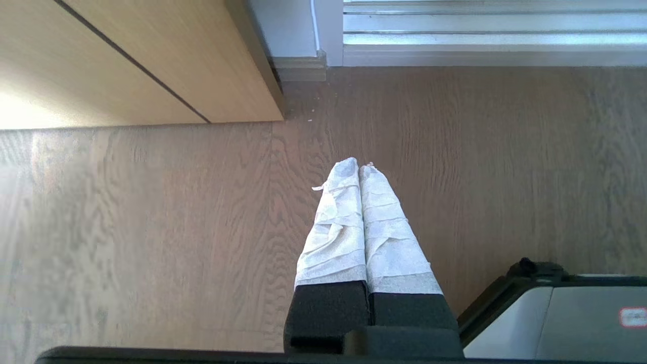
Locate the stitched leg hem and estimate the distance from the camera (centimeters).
Stitched leg hem not visible.
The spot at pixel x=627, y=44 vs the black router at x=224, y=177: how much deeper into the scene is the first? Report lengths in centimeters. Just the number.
Not in frame.
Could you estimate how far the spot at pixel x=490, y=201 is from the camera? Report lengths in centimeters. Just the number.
66.6
